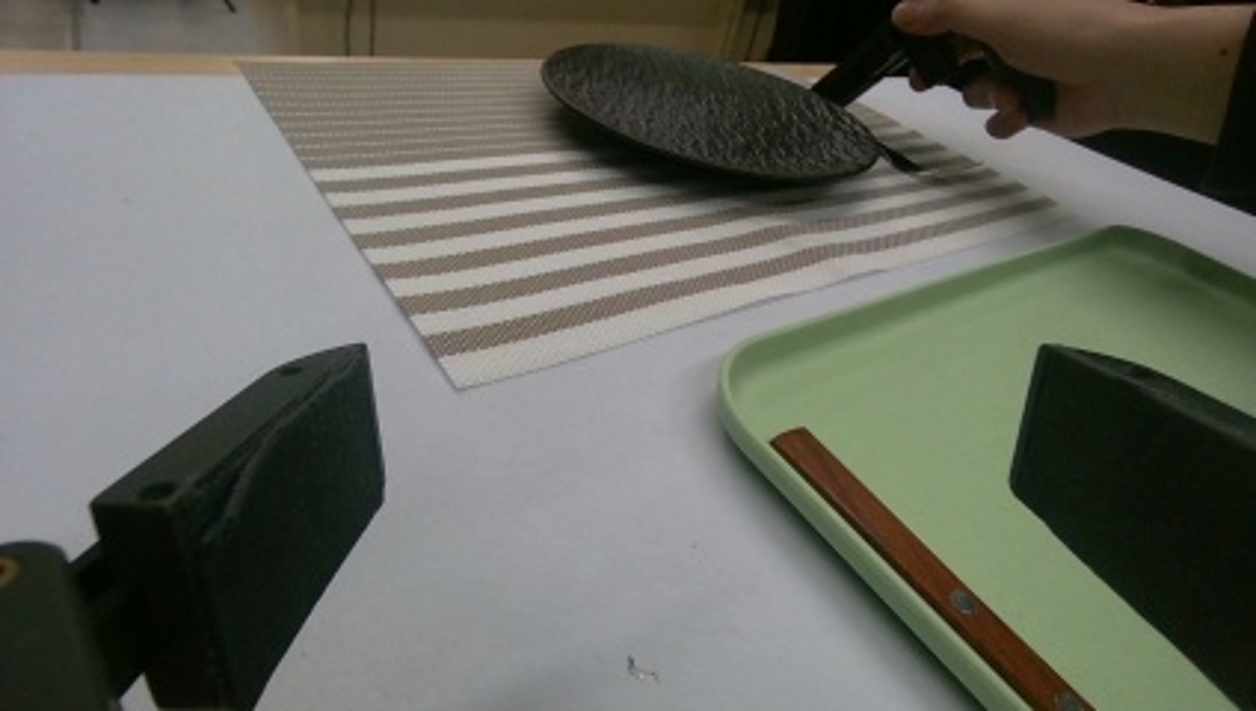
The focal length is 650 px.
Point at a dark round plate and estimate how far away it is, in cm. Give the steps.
Pixel: (694, 108)
Endpoints: (543, 67), (875, 156)
Apparent size = sqrt((875 - 543)^2 + (156 - 67)^2) = 344 px
Physical size ≈ 20.3 cm
Distance = focal length * physical size / apparent size = 650 * 20.3 / 344 = 38.4 cm
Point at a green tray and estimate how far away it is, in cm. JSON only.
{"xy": [896, 377], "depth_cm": 24.0}
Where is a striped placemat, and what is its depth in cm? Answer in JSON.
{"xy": [552, 244], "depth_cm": 26.9}
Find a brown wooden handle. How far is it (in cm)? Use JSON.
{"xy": [1008, 656], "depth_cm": 14.5}
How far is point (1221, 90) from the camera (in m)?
0.322
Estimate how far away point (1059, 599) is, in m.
0.174
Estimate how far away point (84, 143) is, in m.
0.258
